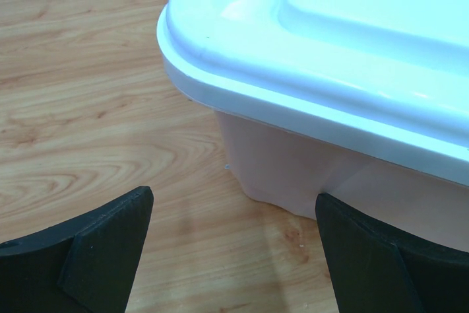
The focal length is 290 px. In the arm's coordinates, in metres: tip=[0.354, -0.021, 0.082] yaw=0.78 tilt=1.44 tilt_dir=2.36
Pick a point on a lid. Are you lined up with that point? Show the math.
Lid: pixel (376, 75)
Going straight down, the gripper lands at: (233, 196)
Error right in the image: about 0.047 m
Error up in the image: about 0.002 m
Image right, in the arm's axes = (cos(yaw), sin(yaw)) = (cos(0.78), sin(0.78)) = (0.711, 0.703)
Image up, in the arm's axes = (-sin(yaw), cos(yaw)) = (-0.703, 0.711)
Move = error right * image right + error up * image up = 0.047 * (0.711, 0.703) + 0.002 * (-0.703, 0.711) = (0.032, 0.034) m
New position = tip + move = (0.354, -0.021) + (0.032, 0.034) = (0.386, 0.013) m
Distance to move = sqrt(0.032^2 + 0.034^2) = 0.047 m
Lined up (within 0.02 m)? 0.047 >= 0.02, so no
